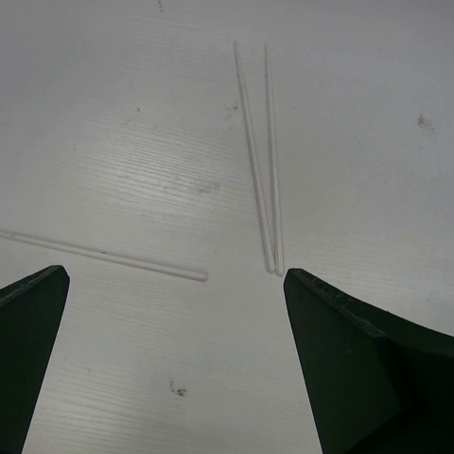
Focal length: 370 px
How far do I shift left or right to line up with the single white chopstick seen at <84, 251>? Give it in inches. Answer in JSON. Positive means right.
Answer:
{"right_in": -3.6}
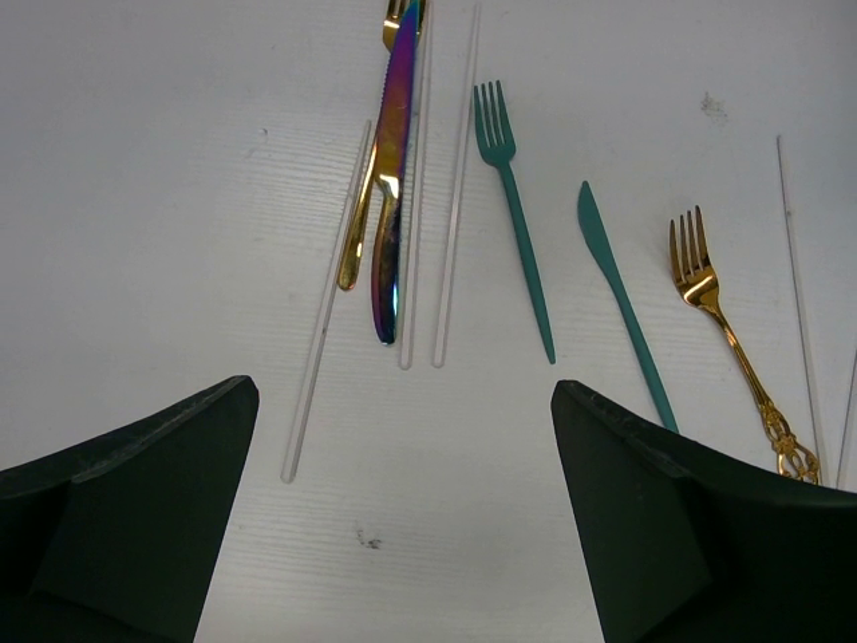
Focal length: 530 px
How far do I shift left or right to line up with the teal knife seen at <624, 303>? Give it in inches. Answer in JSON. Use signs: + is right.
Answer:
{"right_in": 5.2}
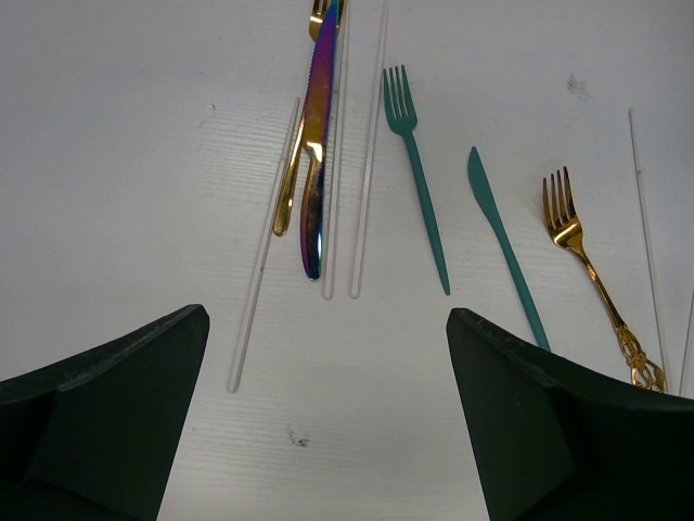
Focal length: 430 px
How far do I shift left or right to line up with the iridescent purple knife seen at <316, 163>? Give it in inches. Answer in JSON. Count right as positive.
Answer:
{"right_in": -0.6}
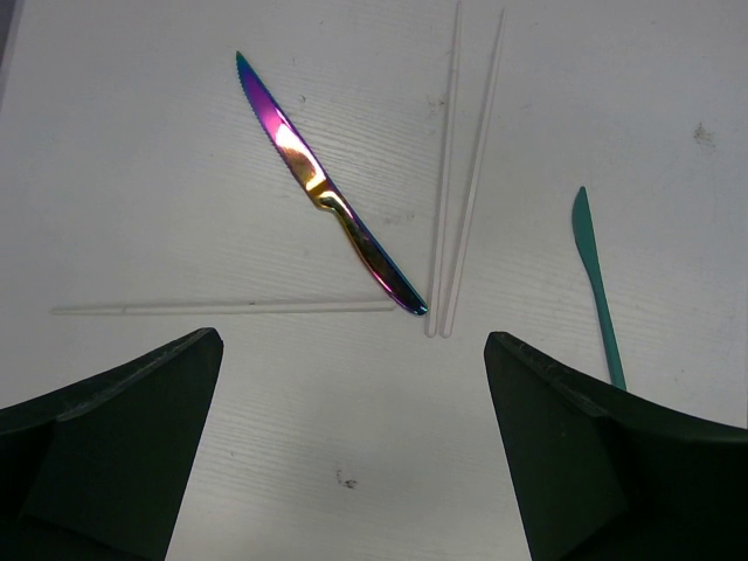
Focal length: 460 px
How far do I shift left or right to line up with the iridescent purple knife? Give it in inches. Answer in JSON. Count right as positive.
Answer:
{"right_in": -0.9}
